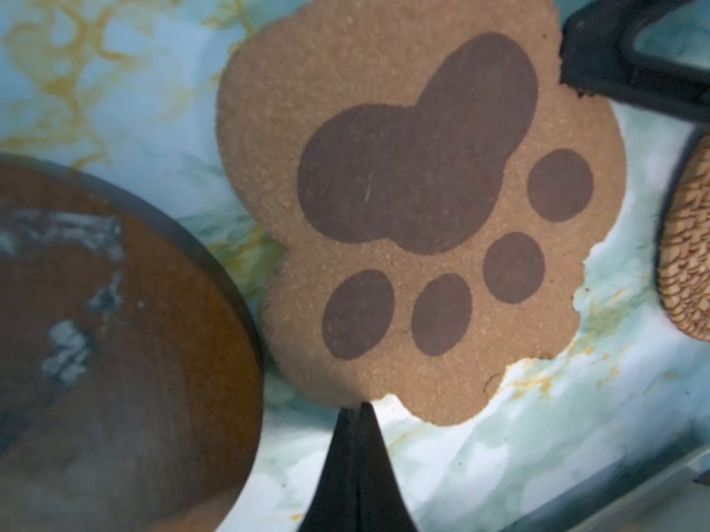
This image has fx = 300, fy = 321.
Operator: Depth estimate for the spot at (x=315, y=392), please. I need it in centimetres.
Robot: ~8.6 cm
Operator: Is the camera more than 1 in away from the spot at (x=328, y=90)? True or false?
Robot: True
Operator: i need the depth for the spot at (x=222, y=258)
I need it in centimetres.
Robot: ~7.5 cm
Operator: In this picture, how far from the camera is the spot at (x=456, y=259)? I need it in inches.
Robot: ~3.4 in
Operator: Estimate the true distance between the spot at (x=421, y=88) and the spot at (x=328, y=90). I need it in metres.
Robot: ~0.023 m
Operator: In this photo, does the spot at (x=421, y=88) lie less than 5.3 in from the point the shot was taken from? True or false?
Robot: True
